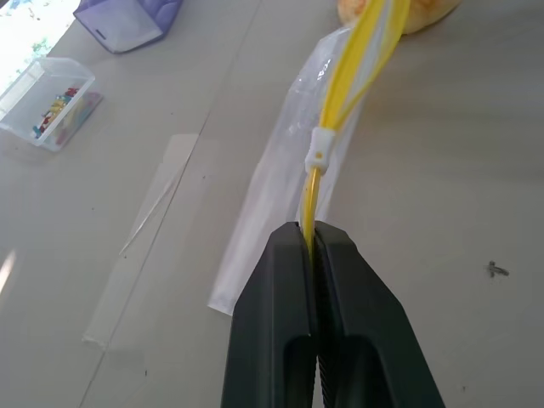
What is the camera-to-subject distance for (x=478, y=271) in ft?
0.471

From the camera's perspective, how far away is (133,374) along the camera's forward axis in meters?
0.195

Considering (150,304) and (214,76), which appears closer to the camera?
(150,304)

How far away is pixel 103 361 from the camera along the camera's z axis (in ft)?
0.685

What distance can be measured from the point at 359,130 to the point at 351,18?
0.332ft

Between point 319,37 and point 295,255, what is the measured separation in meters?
0.251

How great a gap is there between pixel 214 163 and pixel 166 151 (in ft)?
0.196

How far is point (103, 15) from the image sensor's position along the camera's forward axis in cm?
38.4

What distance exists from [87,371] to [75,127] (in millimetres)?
273

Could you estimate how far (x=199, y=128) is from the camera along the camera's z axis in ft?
0.924

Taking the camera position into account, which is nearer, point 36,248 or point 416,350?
point 416,350

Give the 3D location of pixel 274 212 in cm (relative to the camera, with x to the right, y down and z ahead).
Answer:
(0.2, 0.3, 20.5)

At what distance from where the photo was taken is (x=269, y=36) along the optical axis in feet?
1.000

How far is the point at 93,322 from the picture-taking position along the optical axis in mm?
228

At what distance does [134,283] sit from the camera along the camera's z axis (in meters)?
0.229

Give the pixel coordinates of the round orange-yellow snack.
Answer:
[426,11]

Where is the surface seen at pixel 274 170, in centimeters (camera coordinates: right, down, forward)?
(0.3, -2.5, 22.3)
